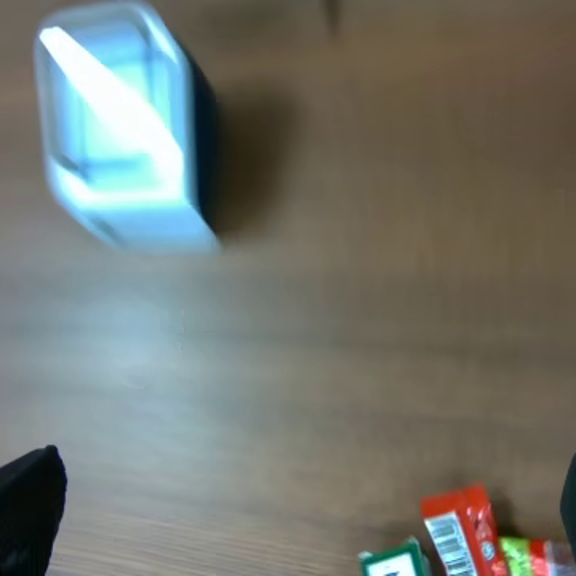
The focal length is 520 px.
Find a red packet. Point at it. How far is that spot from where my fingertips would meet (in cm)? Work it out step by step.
Where the fingertips would meet: pixel (312, 476), depth ≈ 9.5 cm
Red packet: pixel (458, 519), depth ≈ 26.5 cm
Ahead = object depth - fingertip depth = 26.5 - 9.5 = 17.0 cm
Right of the fingertips ≈ 7.4 cm
Down from the fingertips ≈ 8.5 cm
Total distance = √(ahead² + right² + down²) = √(17.0² + 7.4² + 8.5²) = 20.4 cm
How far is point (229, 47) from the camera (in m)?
0.406
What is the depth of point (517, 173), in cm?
32.4
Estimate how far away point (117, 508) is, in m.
0.336
